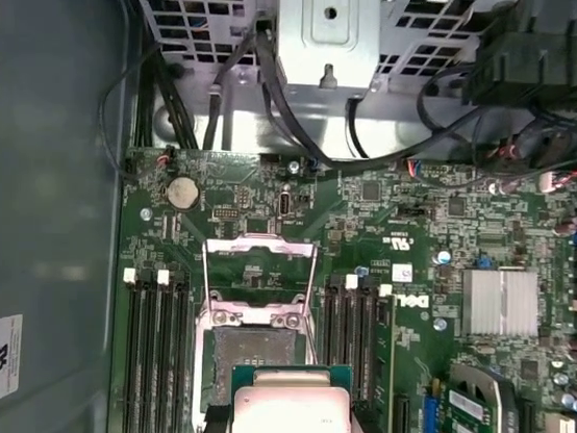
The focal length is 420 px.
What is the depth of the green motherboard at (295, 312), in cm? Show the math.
Physical size ≈ 30.0 cm
Edge pixels: (116, 304), (571, 326)
Apparent size = √((571 - 116)² + (326 - 304)²) = 456 px
Distance = focal length × physical size / apparent size = 420 × 30.0 / 456 = 27.6 cm
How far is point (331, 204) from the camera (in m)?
0.273
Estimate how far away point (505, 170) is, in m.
0.272
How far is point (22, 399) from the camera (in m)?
0.165
